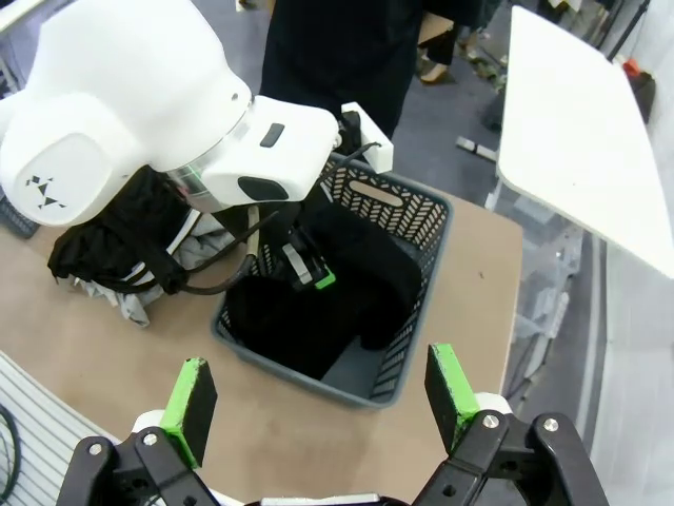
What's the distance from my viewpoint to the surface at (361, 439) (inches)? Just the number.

19.0

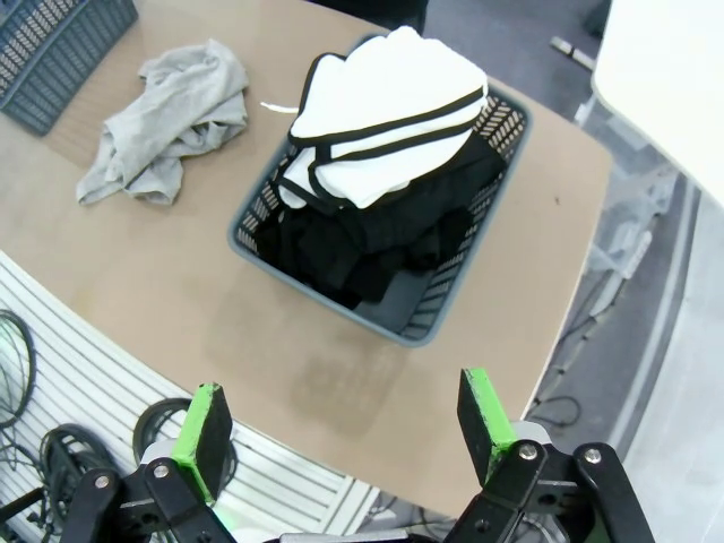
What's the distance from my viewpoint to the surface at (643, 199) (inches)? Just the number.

55.8

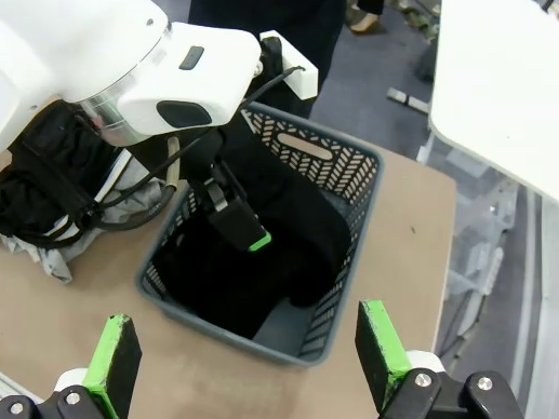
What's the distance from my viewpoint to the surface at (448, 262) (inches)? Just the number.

24.0

